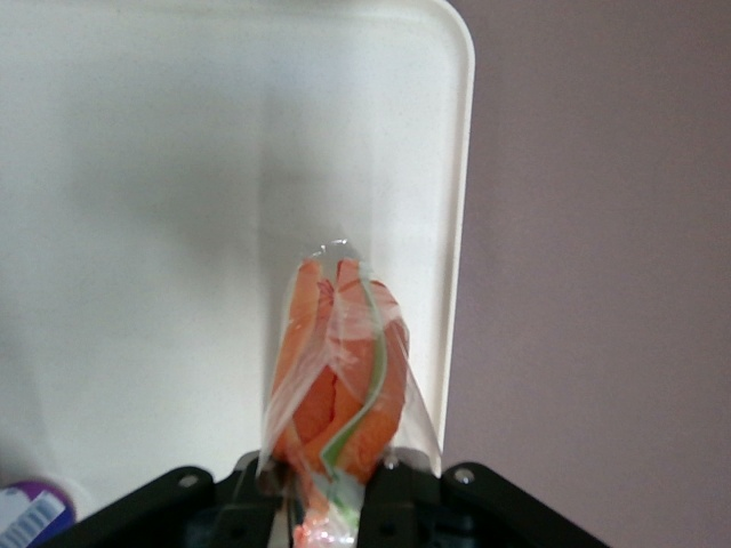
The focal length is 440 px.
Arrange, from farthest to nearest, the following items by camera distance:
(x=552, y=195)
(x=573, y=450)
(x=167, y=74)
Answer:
(x=573, y=450) > (x=552, y=195) > (x=167, y=74)

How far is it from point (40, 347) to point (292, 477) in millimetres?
202

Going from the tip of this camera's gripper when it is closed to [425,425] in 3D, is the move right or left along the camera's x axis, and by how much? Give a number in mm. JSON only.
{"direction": "right", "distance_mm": 42}

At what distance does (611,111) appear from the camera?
0.236 metres

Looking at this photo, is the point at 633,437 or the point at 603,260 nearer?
the point at 603,260

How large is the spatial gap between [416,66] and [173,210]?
0.147 meters

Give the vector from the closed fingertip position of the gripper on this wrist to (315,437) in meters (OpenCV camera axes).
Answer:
(-0.005, -0.011, -0.041)

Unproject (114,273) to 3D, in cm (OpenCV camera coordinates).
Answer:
(-13.6, -0.1, 23.3)

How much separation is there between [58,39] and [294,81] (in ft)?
0.376

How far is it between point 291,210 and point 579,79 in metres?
0.168

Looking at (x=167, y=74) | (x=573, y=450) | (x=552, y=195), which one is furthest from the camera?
(x=573, y=450)

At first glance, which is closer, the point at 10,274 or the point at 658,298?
the point at 10,274

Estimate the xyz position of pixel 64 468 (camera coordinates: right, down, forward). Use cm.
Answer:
(-17.5, 11.1, 24.9)

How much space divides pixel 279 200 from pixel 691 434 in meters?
0.289

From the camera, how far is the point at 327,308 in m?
0.157

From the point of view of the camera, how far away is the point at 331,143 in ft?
0.751

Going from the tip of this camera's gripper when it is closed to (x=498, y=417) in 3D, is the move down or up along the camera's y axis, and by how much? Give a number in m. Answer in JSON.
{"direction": "down", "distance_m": 0.032}

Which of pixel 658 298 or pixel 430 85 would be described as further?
pixel 658 298

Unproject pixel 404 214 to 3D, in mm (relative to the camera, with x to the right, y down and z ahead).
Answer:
(19, -33, 238)

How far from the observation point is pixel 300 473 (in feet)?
0.368

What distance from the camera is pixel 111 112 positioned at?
22.0 centimetres

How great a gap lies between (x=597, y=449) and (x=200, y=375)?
24.4cm

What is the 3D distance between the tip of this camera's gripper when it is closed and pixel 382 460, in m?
0.046

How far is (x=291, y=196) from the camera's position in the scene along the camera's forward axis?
0.762 ft

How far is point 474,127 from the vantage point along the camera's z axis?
23.3cm

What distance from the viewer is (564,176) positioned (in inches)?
9.48

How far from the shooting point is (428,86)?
22.8cm
